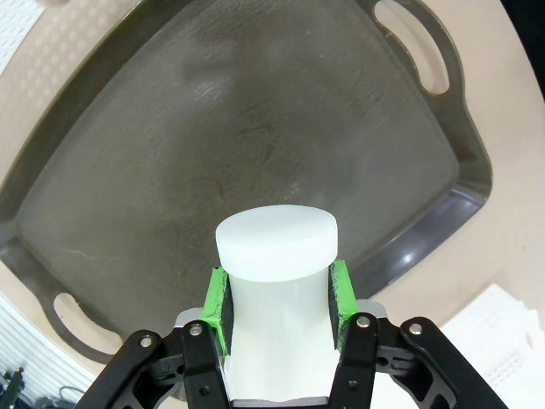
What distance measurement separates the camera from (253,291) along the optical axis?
0.418 ft

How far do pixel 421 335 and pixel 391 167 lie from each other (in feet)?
0.571

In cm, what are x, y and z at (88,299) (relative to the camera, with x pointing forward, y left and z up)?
(26.7, 18.1, -9.2)

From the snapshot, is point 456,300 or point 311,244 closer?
point 311,244

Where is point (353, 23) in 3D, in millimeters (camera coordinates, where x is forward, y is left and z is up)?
(197, -57, 129)

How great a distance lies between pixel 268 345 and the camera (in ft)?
0.425

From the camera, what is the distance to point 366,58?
0.681 ft

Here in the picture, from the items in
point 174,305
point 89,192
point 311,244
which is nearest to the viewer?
point 311,244

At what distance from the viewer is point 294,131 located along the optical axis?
0.224 metres

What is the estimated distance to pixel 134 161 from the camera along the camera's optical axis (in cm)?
22.3

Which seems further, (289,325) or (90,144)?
(90,144)

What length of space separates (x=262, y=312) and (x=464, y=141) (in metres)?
0.215

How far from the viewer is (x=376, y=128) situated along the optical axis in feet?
0.746

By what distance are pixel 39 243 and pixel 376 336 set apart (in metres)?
0.291

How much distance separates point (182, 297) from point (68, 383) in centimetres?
53.7

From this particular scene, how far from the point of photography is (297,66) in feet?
0.681

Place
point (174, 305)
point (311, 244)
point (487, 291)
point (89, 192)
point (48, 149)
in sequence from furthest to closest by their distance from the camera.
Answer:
point (487, 291) → point (174, 305) → point (89, 192) → point (48, 149) → point (311, 244)

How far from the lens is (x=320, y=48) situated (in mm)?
204

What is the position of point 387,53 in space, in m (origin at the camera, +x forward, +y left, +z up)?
(0.207, -0.084, 0.111)

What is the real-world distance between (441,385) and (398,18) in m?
0.230

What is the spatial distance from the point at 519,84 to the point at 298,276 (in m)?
0.282

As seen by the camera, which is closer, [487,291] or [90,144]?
[90,144]

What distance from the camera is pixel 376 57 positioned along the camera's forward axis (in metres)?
0.208
